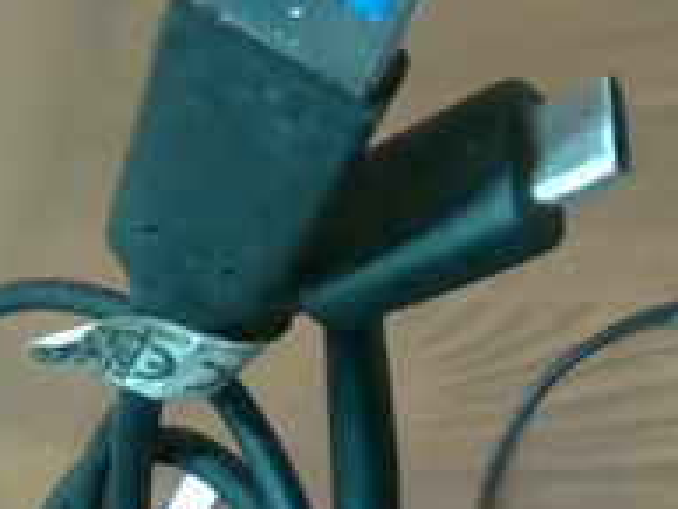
the spot at column 648, row 363 vs the spot at column 426, row 359 nearer camera:
The spot at column 648, row 363
the spot at column 43, row 159 vs the spot at column 637, row 36 nearer camera:
The spot at column 637, row 36
the spot at column 40, row 184 vs the spot at column 440, row 64 nearer camera:
The spot at column 440, row 64
